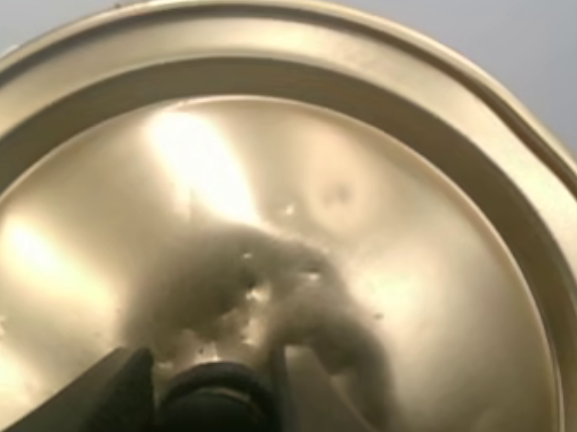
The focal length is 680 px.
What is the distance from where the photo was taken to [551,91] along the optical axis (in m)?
0.47

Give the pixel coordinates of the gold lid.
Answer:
(238, 212)

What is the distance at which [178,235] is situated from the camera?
5.73 inches

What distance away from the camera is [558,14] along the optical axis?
465 millimetres

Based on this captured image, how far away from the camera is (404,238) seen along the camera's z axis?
14.5 cm

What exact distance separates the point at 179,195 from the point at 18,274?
0.04 metres

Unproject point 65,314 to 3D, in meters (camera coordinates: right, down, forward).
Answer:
(-0.048, 0.021, 0.145)

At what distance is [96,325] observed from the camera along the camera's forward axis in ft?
0.47

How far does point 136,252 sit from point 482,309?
0.246 feet

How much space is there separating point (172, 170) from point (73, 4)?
27.7 cm

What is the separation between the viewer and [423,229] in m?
0.15

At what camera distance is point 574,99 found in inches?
18.91

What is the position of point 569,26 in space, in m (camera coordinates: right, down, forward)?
(0.196, -0.132, 0.469)

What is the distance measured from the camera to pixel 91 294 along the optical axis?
14.6 centimetres

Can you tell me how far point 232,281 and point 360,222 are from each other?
0.03 metres
